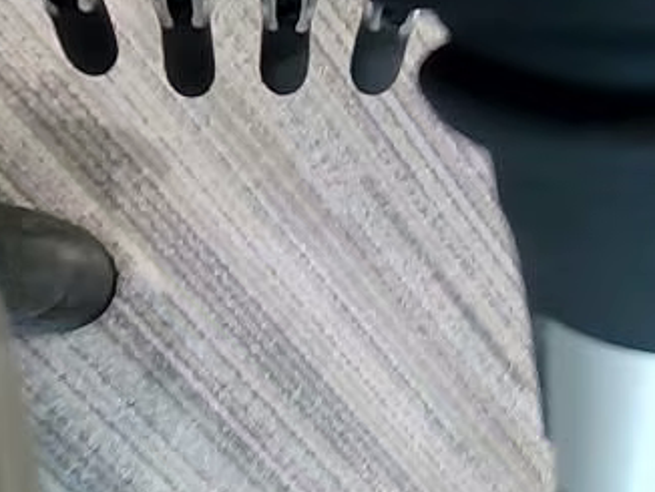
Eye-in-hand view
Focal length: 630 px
point [272, 372] distance from viewpoint: 16.8 inches
point [332, 456] distance from lens: 17.5 inches
point [224, 396] distance from lens: 16.2 inches
foreground pick, point [543, 470] vs point [312, 189]: point [312, 189]
distant one of point [555, 418], point [252, 175]: point [252, 175]
point [272, 372] to point [224, 396] straight line: 1.5 inches
